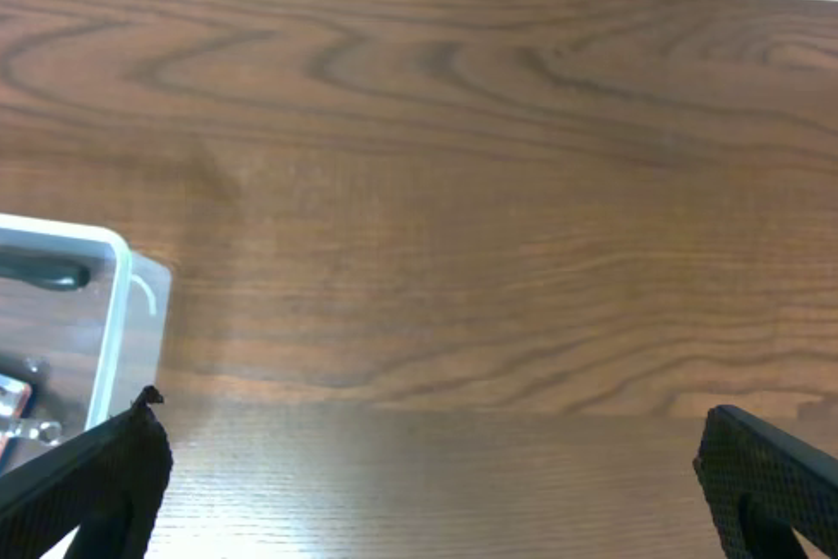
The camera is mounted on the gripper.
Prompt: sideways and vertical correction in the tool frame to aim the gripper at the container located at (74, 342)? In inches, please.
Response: 10.0 inches to the left, then 6.1 inches down

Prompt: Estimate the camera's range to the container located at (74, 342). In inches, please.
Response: 15.5 inches

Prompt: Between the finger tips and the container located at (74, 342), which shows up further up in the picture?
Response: the container located at (74, 342)

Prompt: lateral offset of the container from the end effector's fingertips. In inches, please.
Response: 10.0 inches to the left

